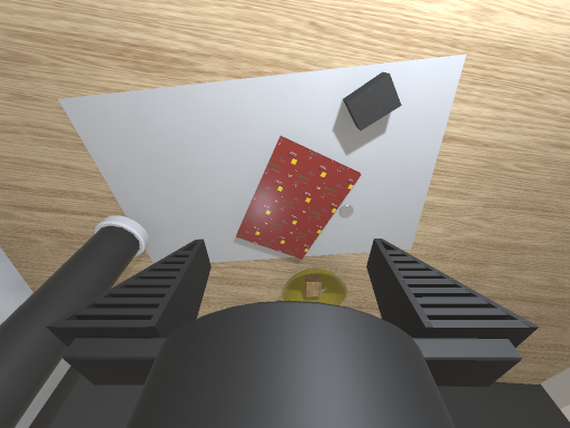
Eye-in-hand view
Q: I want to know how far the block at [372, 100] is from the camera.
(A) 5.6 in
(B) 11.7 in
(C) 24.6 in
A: B
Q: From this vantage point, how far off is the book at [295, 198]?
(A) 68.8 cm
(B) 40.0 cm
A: B
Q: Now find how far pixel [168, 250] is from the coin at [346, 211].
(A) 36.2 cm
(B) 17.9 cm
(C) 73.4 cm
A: A
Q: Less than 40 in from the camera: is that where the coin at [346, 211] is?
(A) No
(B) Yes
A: B
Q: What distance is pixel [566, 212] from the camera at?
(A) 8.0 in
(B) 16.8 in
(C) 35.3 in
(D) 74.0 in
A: B
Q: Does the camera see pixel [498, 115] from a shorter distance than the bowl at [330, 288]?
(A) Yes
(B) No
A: A
